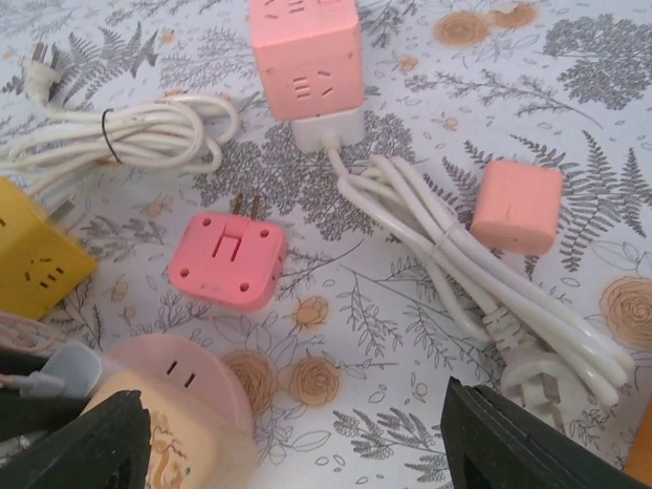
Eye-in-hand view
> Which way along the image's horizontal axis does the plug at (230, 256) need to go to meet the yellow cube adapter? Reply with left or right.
left
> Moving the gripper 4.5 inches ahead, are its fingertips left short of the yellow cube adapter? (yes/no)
yes
